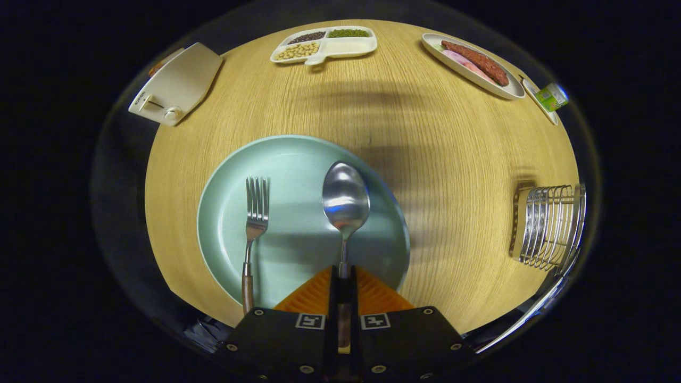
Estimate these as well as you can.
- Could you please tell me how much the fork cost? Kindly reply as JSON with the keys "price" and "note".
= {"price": null, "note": "The price can't be determined from the photo."}
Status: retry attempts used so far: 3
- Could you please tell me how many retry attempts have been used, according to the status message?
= 3 attempts
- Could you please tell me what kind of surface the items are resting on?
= A light wooden table
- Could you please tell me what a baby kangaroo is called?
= A baby kangaroo is called a joey.
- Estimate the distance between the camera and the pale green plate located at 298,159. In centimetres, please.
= 14.8
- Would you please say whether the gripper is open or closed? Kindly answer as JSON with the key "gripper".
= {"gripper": "closed"}
